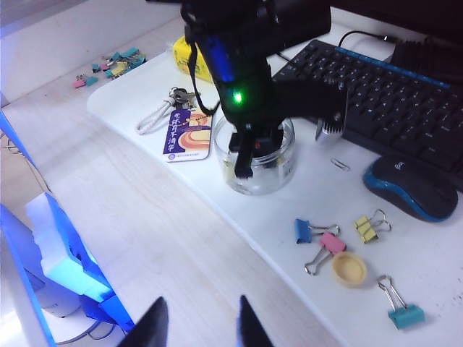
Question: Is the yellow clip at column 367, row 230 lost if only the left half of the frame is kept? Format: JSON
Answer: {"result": "yes"}

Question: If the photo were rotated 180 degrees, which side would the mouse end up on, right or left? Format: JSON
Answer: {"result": "left"}

